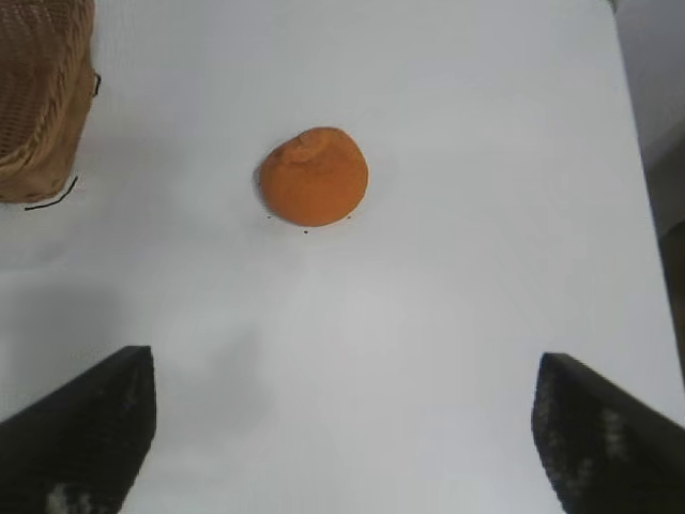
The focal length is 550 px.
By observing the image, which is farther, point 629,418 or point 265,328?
point 265,328

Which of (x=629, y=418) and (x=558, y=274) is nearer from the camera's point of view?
(x=629, y=418)

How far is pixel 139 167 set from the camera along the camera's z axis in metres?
0.478

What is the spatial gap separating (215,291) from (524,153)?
0.961 feet

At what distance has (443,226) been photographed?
1.500 ft

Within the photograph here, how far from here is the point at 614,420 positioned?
92mm

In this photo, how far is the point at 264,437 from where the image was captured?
38.7cm

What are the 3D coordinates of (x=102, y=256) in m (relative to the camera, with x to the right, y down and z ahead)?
(-0.194, 0.009, 0.441)

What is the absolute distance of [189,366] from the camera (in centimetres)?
40.5

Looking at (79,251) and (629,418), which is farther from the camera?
(79,251)

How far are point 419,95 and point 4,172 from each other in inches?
13.57

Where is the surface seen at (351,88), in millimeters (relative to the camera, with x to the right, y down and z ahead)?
(5, -148, 520)

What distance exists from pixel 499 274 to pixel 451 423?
0.404 ft

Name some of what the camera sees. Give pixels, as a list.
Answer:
- basket (42, 96)

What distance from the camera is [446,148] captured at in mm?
491

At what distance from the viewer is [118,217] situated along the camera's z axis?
456 millimetres

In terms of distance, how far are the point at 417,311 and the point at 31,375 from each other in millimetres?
288

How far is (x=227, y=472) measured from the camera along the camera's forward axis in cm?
37.8
